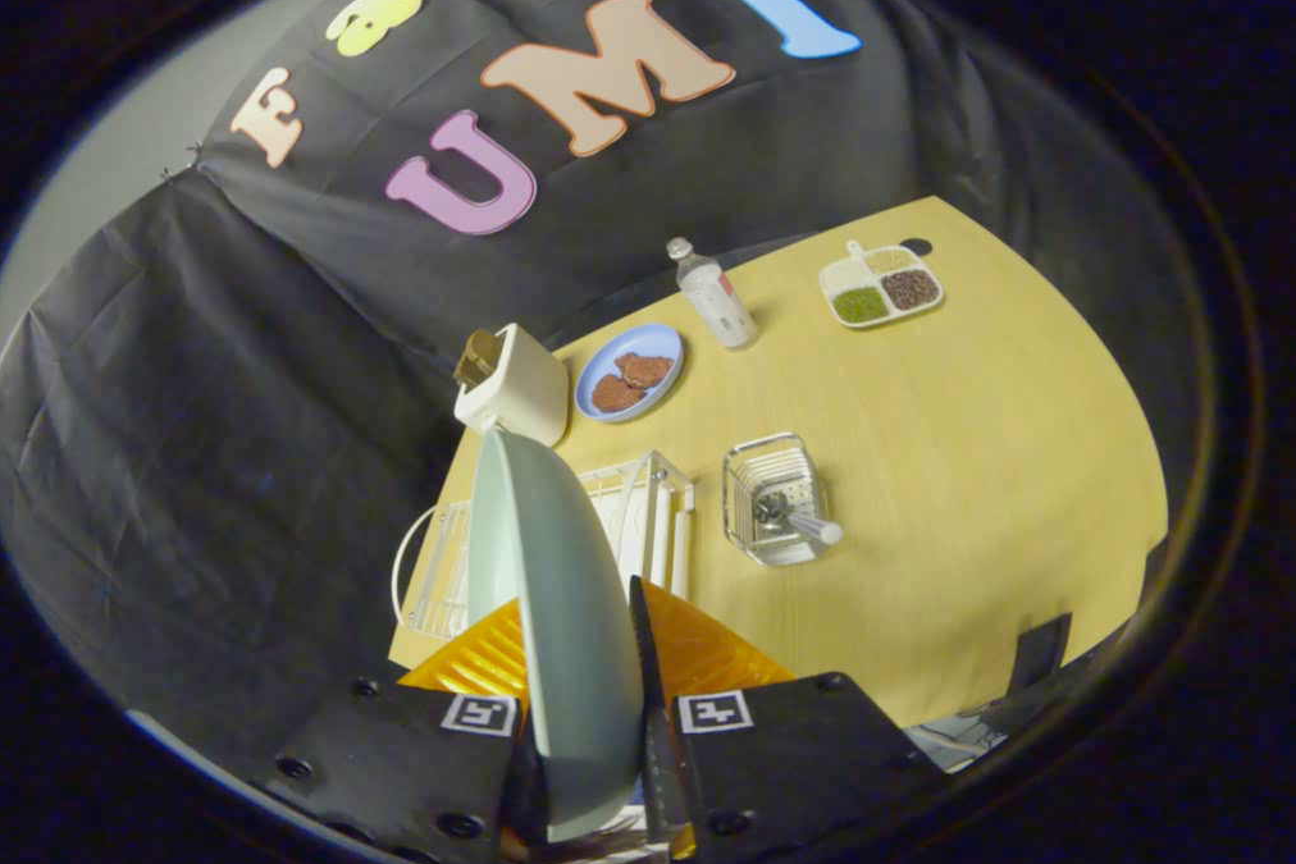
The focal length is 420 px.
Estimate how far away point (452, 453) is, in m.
1.119
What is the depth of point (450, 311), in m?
1.027
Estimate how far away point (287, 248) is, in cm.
78.4
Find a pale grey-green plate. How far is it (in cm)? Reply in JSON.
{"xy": [556, 612], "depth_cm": 8.2}
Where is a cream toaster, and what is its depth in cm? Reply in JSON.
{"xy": [511, 387], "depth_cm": 63.8}
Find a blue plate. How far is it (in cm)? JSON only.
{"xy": [629, 370], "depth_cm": 67.8}
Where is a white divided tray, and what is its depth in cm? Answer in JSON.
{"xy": [882, 286], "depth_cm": 44.0}
